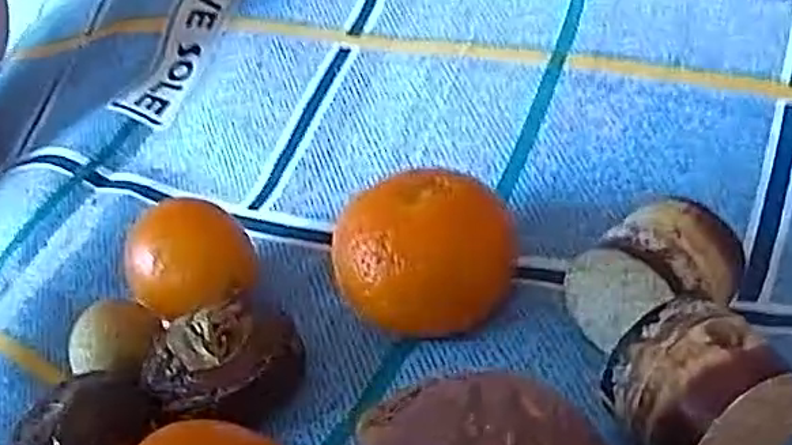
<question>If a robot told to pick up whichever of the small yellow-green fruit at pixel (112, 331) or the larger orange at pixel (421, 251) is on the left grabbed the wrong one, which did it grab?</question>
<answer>The larger orange</answer>
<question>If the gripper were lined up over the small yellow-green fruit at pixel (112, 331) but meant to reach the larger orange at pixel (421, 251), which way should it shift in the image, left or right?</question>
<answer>Right</answer>
